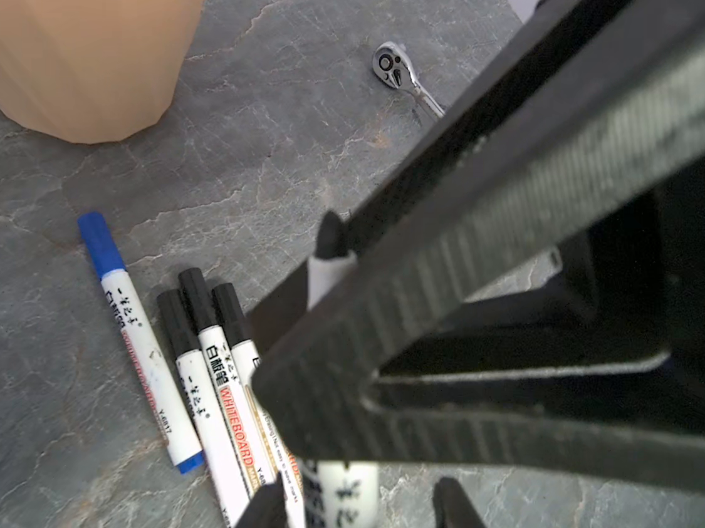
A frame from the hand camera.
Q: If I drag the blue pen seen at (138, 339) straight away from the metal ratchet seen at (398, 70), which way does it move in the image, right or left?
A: left
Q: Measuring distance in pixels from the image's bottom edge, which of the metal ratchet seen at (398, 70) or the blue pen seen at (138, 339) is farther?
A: the metal ratchet
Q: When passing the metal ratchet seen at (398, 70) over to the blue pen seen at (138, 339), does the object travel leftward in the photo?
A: yes
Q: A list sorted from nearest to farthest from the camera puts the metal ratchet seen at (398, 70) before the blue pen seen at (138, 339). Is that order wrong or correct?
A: wrong
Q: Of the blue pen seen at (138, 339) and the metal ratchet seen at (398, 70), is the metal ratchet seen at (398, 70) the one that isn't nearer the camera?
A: yes
